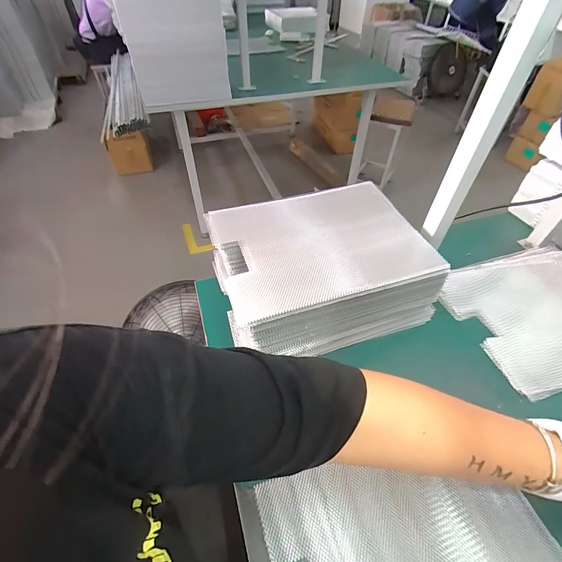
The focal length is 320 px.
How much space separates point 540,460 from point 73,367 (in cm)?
37.3

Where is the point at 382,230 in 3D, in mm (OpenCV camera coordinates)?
(176, -87, 552)

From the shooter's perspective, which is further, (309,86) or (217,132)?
(217,132)

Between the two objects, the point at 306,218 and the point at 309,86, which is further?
the point at 309,86

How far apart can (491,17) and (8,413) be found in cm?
70.5

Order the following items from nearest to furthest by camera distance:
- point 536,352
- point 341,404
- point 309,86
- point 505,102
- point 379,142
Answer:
point 341,404 < point 505,102 < point 536,352 < point 309,86 < point 379,142

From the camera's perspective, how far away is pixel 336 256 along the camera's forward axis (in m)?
0.562

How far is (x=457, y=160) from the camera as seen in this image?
0.482 meters

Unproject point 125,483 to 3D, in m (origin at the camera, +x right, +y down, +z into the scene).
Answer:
(-0.096, 0.124, 0.197)

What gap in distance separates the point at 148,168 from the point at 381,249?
2.198m

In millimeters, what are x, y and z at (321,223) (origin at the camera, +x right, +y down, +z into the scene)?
(73, -103, 576)

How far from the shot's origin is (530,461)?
0.905 ft

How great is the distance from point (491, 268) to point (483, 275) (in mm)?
34

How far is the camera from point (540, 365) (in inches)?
20.77

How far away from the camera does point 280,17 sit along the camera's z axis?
173.3cm

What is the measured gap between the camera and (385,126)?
1.713 m

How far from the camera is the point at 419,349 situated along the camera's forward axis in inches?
21.66

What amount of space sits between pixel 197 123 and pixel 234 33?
67.3 centimetres

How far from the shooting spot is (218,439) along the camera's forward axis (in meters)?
0.223

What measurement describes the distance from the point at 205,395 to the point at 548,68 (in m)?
2.701

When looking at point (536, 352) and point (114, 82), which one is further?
point (114, 82)

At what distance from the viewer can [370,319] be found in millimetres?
536

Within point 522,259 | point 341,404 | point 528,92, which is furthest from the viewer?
point 528,92
